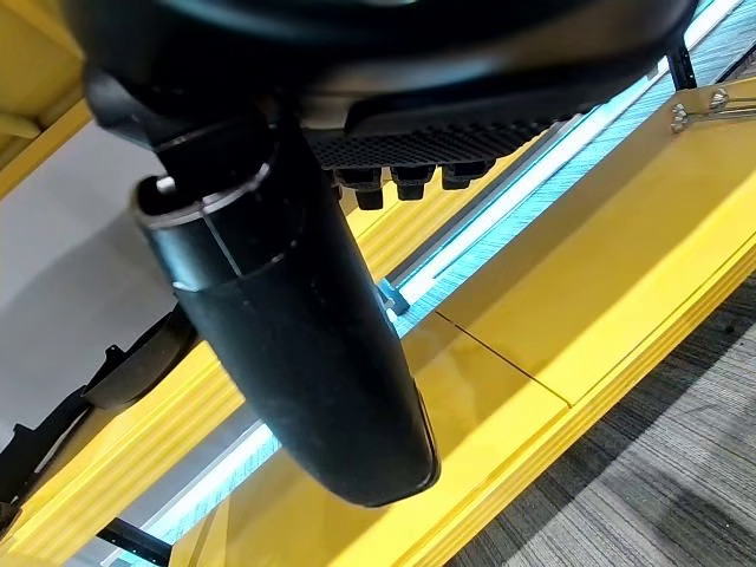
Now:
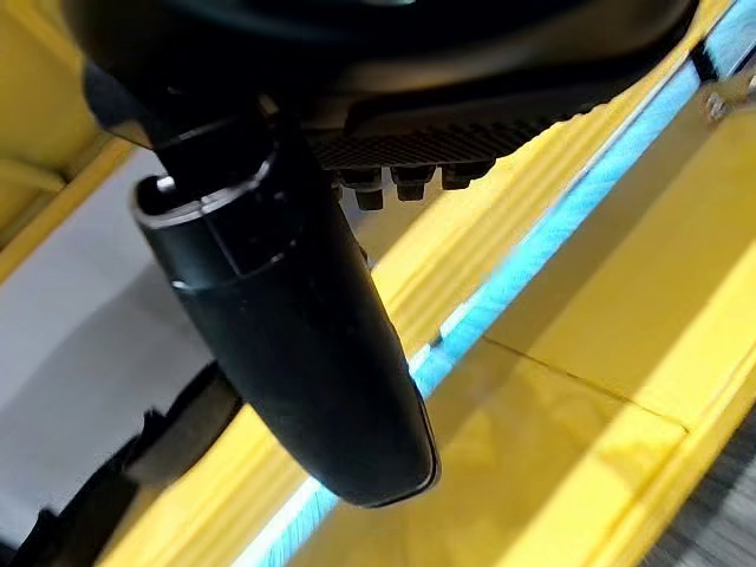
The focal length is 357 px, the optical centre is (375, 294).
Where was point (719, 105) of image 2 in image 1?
[682, 117]
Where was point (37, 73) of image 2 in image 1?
[12, 33]
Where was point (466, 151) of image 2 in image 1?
on the gripper
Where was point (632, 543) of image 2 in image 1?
[506, 490]
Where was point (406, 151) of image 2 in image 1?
on the gripper
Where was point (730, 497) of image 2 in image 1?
[611, 465]
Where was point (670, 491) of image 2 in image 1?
[544, 453]
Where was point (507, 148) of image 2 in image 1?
on the gripper
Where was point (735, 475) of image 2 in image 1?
[619, 448]
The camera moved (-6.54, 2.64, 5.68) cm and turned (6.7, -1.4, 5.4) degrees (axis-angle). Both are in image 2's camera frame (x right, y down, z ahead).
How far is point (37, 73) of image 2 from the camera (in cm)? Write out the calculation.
In image 1: (12, 33)
Lens distortion: too large to triangulate
Estimated depth ≈ 37.8 cm
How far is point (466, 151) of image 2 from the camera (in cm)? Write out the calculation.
In image 1: it moves with the camera, so can't triangulate
Estimated depth ≈ 6.6 cm
